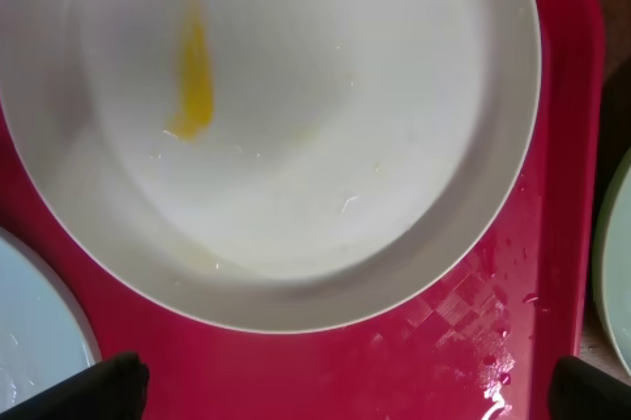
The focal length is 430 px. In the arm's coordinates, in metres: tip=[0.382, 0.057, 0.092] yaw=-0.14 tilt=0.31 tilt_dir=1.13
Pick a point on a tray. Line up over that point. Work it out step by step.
Tray: pixel (417, 382)
Going straight down, the gripper lands at: (326, 271)
Error right in the image: about 0.043 m
Error up in the image: about -0.057 m
Image right, in the arm's axes = (cos(yaw), sin(yaw)) = (cos(-0.14), sin(-0.14)) = (0.990, -0.140)
Image up, in the arm's axes = (-sin(yaw), cos(yaw)) = (0.140, 0.990)
Move = error right * image right + error up * image up = 0.043 * (0.990, -0.140) + (-0.057) * (0.140, 0.990) = (0.035, -0.062) m
Target = tip + move = (0.382, 0.057) + (0.035, -0.062) = (0.417, -0.005) m
Length of the move = sqrt(0.035^2 + (-0.062)^2) = 0.071 m
Lined up to begin with (within 0.02 m)? 0.071 >= 0.02, so no
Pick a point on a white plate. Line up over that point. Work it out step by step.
White plate: pixel (246, 221)
Going straight down, the gripper lands at: (326, 271)
Error right in the image: about -0.033 m
Error up in the image: about 0.023 m
Image right, in the arm's axes = (cos(yaw), sin(yaw)) = (cos(-0.14), sin(-0.14)) = (0.990, -0.140)
Image up, in the arm's axes = (-sin(yaw), cos(yaw)) = (0.140, 0.990)
Move = error right * image right + error up * image up = -0.033 * (0.990, -0.140) + 0.023 * (0.140, 0.990) = (-0.029, 0.027) m
Target = tip + move = (0.382, 0.057) + (-0.029, 0.027) = (0.353, 0.084) m
Length of the move = sqrt((-0.029)^2 + 0.027^2) = 0.040 m
Lined up to begin with (within 0.02 m)? 0.040 >= 0.02, so no
